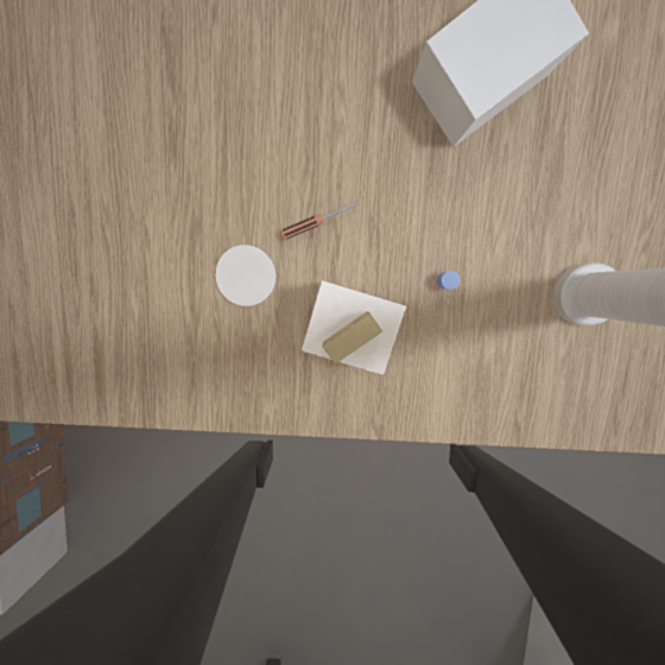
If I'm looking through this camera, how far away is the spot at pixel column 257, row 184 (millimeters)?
468 mm

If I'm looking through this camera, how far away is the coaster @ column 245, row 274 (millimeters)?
482 mm

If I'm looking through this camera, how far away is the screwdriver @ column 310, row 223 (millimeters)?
459 mm

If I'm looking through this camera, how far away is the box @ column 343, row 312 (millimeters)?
400 mm

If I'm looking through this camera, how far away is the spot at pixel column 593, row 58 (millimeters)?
437 mm

